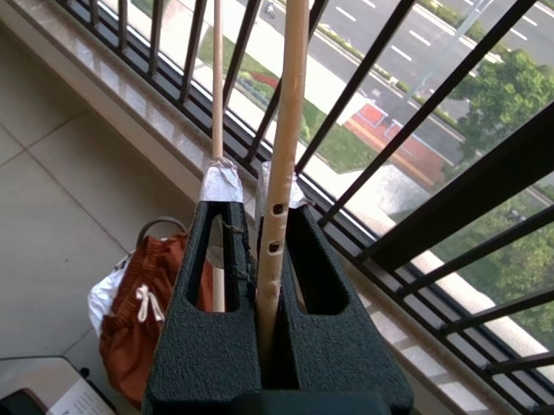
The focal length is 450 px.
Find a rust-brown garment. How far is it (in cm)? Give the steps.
Location: (128, 341)
Opposite edges: (115, 388), (156, 238)
Size in pixels = sqrt((156 - 115)**2 + (388 - 238)**2) = 156 px
Physical size ~ 30.9 cm
Distance = focal length * physical size / size in pixels = 450 * 30.9 / 156 = 89.1 cm
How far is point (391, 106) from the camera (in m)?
0.813
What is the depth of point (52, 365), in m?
0.949
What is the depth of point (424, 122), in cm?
78.9
